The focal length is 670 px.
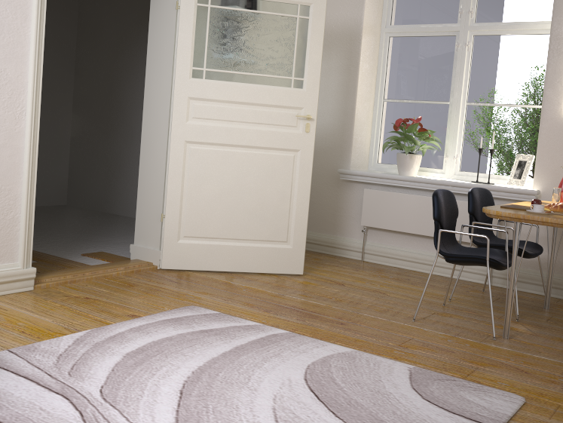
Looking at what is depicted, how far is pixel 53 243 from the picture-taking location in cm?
568

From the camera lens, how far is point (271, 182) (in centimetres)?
501

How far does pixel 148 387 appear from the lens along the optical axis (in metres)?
2.70

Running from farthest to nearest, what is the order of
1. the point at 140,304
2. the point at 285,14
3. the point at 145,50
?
the point at 145,50 → the point at 285,14 → the point at 140,304

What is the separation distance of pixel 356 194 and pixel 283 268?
1.32 m

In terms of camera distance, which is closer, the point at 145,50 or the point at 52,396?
the point at 52,396

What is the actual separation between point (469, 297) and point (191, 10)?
2889 mm

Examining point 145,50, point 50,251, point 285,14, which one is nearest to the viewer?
point 285,14

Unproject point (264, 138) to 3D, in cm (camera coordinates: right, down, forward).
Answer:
(-12, -55, 496)

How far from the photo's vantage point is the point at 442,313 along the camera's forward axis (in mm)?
4372

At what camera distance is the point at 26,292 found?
3994 millimetres

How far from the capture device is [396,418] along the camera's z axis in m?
2.60

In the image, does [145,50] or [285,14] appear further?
[145,50]

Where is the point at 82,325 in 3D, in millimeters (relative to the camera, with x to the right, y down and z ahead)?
(-1027, 586, 3460)

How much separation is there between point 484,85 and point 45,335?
4.23 meters

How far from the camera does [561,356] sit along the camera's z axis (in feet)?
12.0

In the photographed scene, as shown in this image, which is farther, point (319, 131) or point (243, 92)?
point (319, 131)

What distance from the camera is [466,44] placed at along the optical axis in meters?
5.81

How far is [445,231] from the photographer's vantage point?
402cm

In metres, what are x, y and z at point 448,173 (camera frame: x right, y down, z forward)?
(1.49, -0.34, 5.96)

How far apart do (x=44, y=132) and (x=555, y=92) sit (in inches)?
224

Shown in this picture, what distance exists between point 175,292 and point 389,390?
6.03 feet

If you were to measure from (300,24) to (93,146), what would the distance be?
3.97 m
